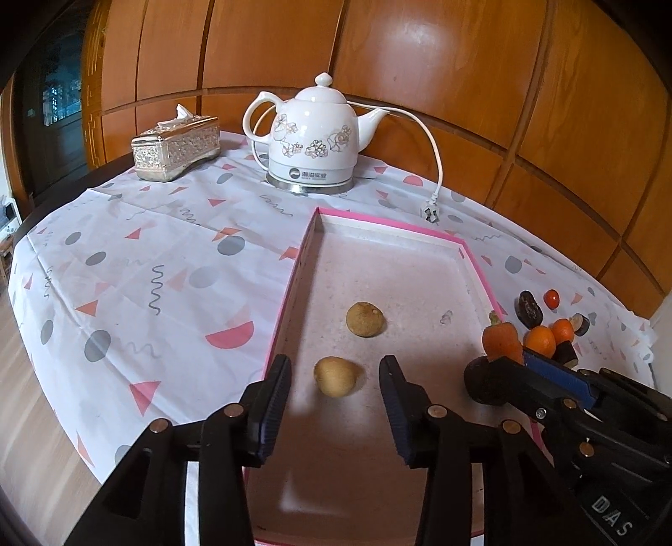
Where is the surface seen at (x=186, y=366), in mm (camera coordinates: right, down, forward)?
(-104, 52, 157)

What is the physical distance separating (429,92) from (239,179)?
1.268 feet

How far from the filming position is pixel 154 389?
137 mm

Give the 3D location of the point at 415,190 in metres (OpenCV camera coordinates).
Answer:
(0.154, -0.192, 0.443)

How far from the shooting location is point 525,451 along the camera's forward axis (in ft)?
0.163

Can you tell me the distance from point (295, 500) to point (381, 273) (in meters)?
0.214

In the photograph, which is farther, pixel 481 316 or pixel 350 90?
pixel 350 90

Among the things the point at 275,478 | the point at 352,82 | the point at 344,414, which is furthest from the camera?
the point at 352,82

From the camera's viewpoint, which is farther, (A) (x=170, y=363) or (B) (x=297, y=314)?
(B) (x=297, y=314)

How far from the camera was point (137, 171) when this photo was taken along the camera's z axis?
0.377 metres

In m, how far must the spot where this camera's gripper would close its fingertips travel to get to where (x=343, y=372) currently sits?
0.026

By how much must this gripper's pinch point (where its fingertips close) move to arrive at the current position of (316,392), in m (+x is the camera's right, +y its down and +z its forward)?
(-0.011, 0.030, 0.030)

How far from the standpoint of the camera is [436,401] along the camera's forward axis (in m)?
0.166

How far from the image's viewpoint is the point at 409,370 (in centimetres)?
18.2

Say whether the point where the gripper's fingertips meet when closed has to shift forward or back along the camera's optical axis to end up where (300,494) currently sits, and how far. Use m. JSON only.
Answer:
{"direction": "back", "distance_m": 0.019}

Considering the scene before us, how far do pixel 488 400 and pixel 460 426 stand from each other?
11.9 centimetres

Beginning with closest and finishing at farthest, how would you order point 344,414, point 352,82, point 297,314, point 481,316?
point 344,414 → point 297,314 → point 481,316 → point 352,82

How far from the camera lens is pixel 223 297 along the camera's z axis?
209mm

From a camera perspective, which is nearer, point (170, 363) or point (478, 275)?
point (170, 363)

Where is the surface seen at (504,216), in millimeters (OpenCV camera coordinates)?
(363, -161, 443)

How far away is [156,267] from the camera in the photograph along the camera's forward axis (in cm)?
22.2

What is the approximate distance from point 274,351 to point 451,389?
135mm

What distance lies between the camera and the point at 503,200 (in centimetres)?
42.5

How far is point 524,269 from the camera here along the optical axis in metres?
0.327

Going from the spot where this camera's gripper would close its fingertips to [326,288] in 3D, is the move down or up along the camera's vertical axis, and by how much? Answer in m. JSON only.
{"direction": "up", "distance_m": 0.038}

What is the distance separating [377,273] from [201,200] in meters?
0.276

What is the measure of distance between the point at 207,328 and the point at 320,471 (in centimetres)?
13.3
